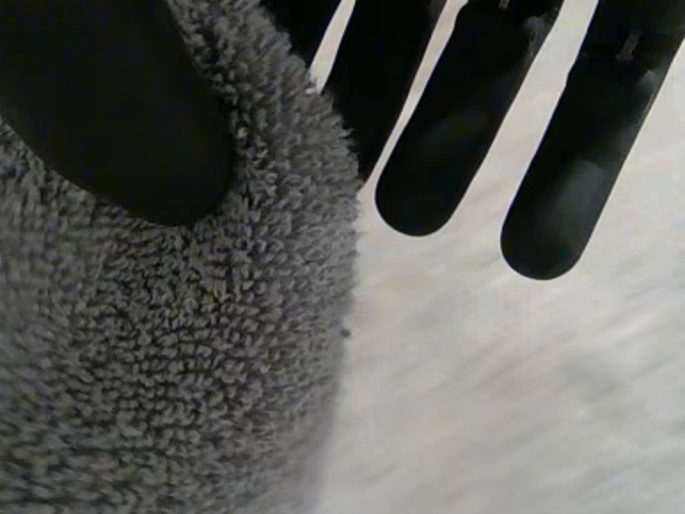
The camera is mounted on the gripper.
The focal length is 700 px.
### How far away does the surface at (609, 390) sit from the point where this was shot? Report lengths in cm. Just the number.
48.0

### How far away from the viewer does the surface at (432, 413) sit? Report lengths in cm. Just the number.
48.6

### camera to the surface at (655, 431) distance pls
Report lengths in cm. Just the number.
47.1

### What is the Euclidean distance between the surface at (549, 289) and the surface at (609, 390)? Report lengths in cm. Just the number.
8.0

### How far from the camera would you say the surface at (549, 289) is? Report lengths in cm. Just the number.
50.3

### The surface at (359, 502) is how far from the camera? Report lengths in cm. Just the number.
47.0

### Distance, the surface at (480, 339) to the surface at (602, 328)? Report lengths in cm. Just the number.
8.5

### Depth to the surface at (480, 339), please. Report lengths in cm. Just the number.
49.8

